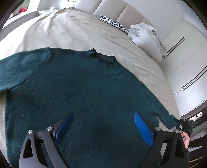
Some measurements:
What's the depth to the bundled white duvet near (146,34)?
76.7 cm

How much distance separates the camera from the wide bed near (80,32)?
34.7 cm

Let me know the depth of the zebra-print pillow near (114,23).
99.7 cm

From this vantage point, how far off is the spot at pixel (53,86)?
14.3 cm

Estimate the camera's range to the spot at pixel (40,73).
13.9 cm

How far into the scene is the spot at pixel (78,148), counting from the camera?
10.8 cm

